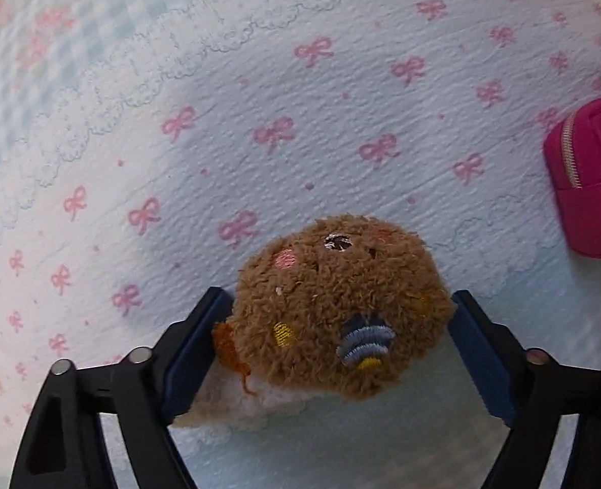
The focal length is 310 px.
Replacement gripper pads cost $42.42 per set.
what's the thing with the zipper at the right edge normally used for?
It looks like a small zip pouch, normally used for holding small items.

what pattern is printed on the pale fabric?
It has small pink bows with scattered pink dots.

How far would I have to move to get from the spot at 111,139 to the bow-print bedspread located at 289,92 in a straight line, in centimetres?
7.8 cm.

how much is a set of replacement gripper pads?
$42.42 per set

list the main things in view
Fuzzy plush, zippered item, printed fabric, gripper fingers

Given 3 cm, is the brown plush toy located at 340,310 nearer the camera than that?
No.

